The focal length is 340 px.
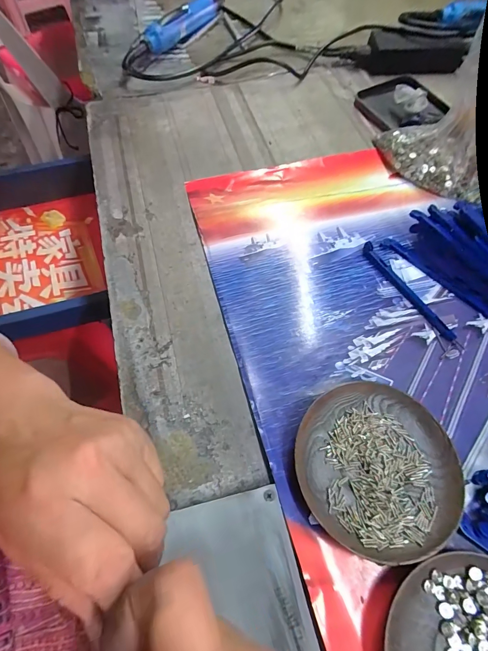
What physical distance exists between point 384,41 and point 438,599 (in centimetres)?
65.8

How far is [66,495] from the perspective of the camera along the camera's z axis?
0.136m

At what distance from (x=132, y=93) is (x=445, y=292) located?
49.3cm

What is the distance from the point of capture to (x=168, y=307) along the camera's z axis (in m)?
0.317

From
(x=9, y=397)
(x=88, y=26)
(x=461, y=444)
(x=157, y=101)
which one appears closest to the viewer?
(x=9, y=397)

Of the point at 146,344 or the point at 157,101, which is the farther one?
the point at 157,101

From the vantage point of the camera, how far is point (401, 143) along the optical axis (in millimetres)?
406

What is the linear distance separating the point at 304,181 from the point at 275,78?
0.754 feet

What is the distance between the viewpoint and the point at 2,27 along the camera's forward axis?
2.367 ft

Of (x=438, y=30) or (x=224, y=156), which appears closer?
(x=224, y=156)

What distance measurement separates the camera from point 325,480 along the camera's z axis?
0.242 metres

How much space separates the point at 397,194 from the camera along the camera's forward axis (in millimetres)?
395

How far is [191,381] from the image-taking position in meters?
0.283

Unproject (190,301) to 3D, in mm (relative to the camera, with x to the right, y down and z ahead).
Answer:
(-51, -23, 321)

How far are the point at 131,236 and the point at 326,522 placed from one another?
315mm

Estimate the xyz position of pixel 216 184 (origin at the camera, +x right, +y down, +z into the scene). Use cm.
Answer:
(-3.3, -16.6, 39.6)

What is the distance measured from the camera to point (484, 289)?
32.2 cm

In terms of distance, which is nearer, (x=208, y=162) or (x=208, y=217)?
(x=208, y=217)

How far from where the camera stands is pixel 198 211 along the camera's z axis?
37.2cm

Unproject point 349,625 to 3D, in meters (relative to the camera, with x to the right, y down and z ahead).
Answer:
(0.066, 0.187, 0.210)

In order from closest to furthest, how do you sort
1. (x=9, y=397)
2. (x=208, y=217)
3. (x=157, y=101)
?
(x=9, y=397) → (x=208, y=217) → (x=157, y=101)

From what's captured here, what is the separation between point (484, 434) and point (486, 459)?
0.76 inches

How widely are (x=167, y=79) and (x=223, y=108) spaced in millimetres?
94
